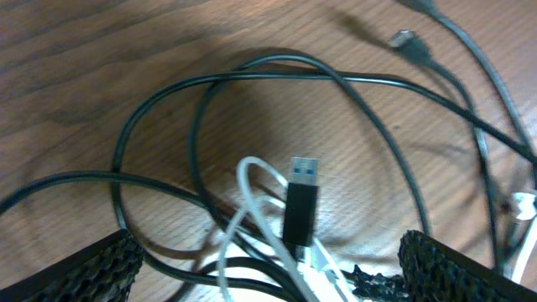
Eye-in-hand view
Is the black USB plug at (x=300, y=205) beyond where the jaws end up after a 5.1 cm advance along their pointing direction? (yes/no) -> No.
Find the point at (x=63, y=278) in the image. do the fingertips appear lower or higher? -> The fingertips are higher in the image.
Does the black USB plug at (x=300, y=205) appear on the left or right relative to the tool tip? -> Confirmed: right.
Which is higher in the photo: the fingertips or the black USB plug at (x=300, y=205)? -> The black USB plug at (x=300, y=205) is higher in the photo.
